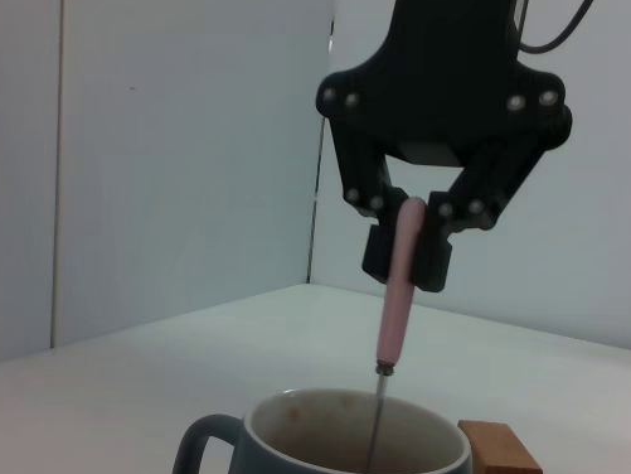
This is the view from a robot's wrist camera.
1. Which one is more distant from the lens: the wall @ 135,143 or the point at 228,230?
the point at 228,230
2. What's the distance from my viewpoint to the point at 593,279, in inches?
32.1 inches
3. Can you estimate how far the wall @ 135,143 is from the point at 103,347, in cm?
17.4 centimeters
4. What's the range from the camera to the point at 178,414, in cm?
49.6 centimeters
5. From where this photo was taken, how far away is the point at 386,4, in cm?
90.7 centimeters
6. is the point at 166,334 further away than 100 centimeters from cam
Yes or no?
no
